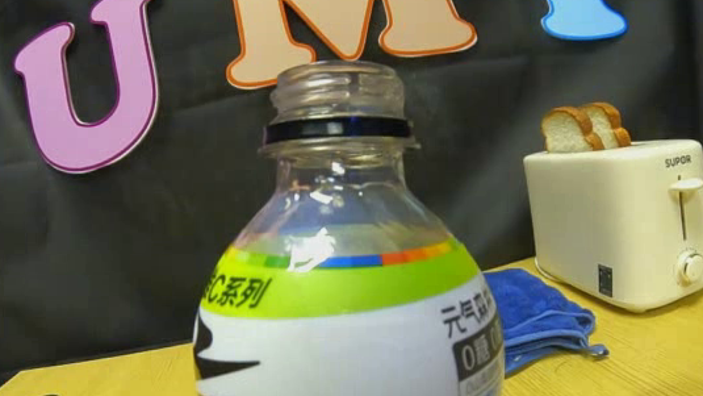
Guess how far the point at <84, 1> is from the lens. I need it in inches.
19.3 inches
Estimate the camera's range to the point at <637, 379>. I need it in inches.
8.0 inches
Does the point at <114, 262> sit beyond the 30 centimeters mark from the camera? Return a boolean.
true
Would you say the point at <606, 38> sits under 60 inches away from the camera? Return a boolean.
true
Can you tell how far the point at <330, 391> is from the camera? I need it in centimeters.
6.3 centimeters
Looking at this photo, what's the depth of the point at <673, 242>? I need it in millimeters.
283 millimeters
